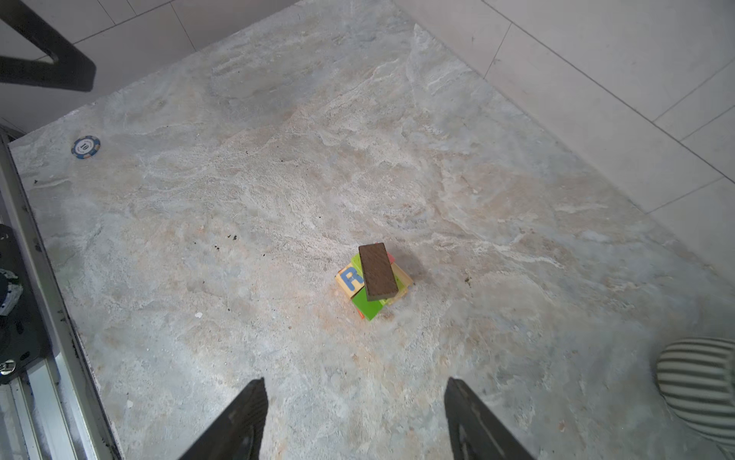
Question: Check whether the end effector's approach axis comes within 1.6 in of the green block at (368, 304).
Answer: no

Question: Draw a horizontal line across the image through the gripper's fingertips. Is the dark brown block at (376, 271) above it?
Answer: yes

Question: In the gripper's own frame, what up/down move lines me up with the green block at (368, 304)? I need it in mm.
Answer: 96 down

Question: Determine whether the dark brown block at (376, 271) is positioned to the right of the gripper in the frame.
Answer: yes

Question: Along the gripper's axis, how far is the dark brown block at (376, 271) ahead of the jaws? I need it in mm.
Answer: 172

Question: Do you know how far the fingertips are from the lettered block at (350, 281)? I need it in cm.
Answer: 20

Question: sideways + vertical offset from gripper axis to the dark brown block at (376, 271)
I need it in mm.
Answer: 27 right and 57 down

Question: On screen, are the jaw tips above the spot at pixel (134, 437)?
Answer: yes

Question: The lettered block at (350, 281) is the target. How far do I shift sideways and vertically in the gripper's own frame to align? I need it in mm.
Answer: 2 left and 78 down

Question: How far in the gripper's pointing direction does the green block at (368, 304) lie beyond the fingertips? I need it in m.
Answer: 0.17

